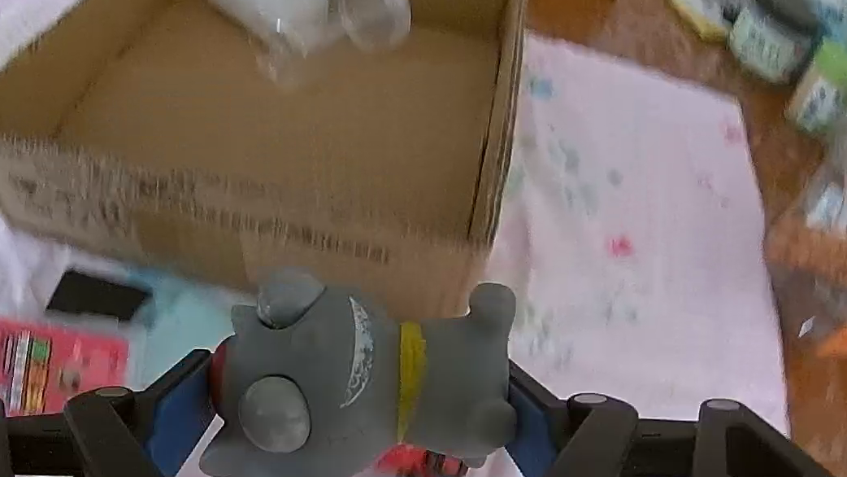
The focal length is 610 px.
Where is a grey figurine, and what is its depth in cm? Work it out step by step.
Position in the image: (317, 381)
Endpoints: (211, 385), (511, 405)
Apparent size = sqrt((511 - 211)^2 + (405 - 385)^2) = 301 px
Real size ≈ 6.1 cm
Depth = focal length * real size / apparent size = 610 * 6.1 / 301 = 12.4 cm
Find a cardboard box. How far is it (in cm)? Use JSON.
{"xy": [136, 135], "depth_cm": 32.7}
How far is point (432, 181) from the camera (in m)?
0.315
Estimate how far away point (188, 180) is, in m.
0.224
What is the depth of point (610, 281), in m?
0.305
